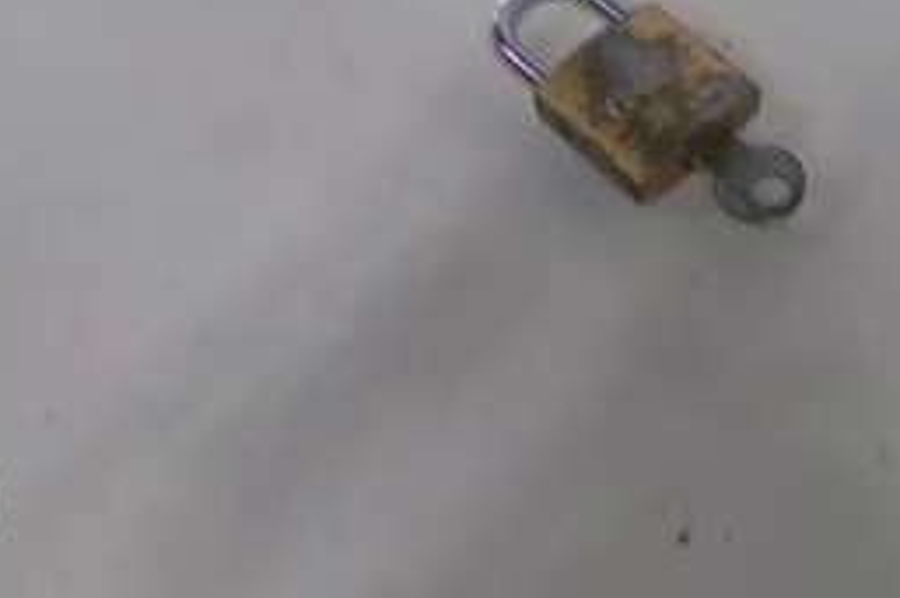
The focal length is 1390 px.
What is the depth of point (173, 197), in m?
0.203
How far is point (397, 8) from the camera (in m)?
0.208
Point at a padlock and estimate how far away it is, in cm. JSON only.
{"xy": [635, 96], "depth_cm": 18.8}
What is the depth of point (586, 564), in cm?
16.4
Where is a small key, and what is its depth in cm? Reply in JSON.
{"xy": [758, 187], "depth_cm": 18.2}
